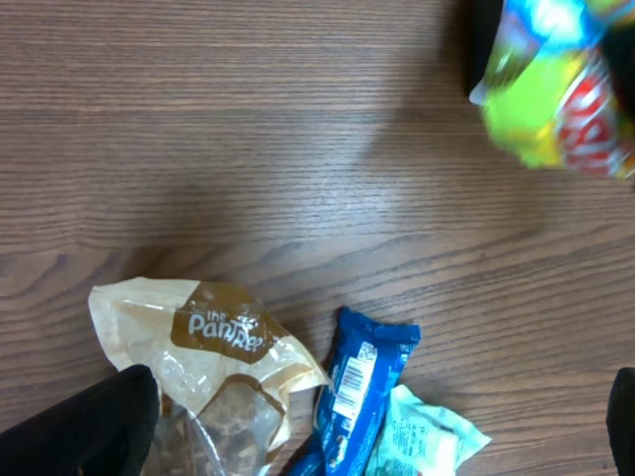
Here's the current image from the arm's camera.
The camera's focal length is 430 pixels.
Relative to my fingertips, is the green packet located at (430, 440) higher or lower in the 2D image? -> lower
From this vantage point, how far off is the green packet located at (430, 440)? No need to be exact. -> 28cm
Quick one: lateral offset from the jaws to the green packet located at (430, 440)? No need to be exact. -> 4cm right
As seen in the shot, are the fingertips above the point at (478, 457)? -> yes
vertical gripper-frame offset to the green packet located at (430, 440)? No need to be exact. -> 17cm down
